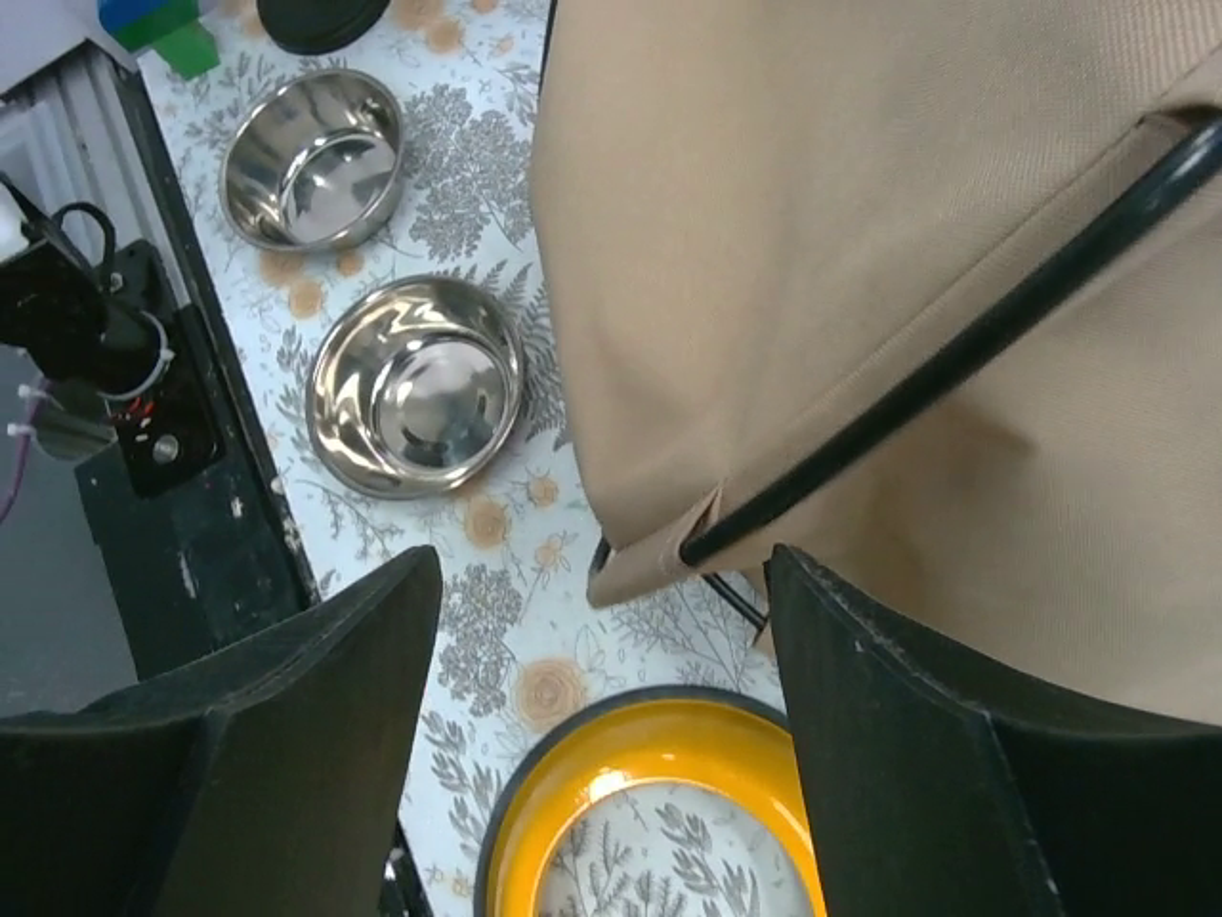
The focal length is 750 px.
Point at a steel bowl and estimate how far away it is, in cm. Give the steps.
Pixel: (312, 170)
Opposite edges: (224, 160), (401, 160)
Size in pixels = 401 - 224 = 177 px
Physical size ~ 12.1 cm
Depth = focal length * physical size / size in pixels = 750 * 12.1 / 177 = 51.3 cm
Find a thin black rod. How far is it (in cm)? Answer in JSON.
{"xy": [1194, 161], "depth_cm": 8.8}
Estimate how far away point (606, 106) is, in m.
0.244
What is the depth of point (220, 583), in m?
0.479
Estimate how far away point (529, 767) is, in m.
0.405
